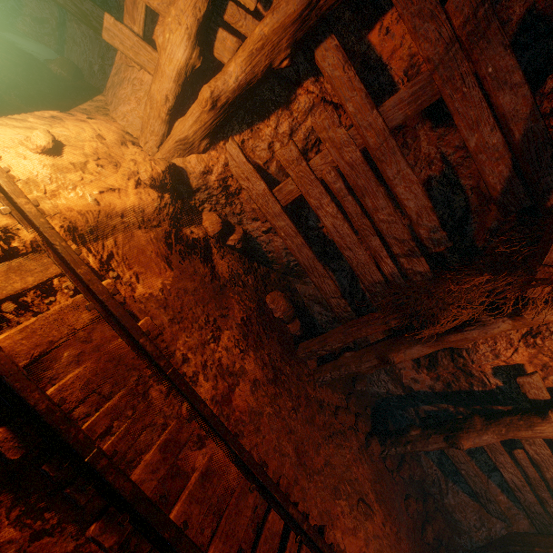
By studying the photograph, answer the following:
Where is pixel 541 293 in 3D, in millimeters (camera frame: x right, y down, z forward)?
(2400, 157, 2594)

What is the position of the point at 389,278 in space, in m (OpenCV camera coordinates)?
(1.32, 0.02, 3.38)

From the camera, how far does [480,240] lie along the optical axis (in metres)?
3.06

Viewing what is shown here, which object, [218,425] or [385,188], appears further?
[385,188]

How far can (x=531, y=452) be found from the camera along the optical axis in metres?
3.94

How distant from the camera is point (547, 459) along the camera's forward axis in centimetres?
391

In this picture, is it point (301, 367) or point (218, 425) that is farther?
point (301, 367)

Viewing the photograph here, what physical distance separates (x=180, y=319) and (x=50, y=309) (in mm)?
1014

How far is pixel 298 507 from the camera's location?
2796 millimetres

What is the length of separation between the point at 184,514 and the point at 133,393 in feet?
2.99

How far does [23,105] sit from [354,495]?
573 cm

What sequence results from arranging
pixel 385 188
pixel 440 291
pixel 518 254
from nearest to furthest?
pixel 518 254, pixel 440 291, pixel 385 188

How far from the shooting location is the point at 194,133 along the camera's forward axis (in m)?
3.05

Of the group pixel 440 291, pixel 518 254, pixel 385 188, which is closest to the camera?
pixel 518 254

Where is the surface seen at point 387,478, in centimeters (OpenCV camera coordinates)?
(166, 303, 432)

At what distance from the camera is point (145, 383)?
2226mm

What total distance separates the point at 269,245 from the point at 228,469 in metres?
2.71

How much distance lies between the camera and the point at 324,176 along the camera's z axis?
10.1 ft

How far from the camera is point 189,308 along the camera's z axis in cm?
292

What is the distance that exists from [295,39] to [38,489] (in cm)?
360

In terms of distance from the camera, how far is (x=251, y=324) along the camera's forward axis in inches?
137

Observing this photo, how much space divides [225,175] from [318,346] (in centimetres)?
245

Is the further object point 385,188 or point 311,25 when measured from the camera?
point 385,188
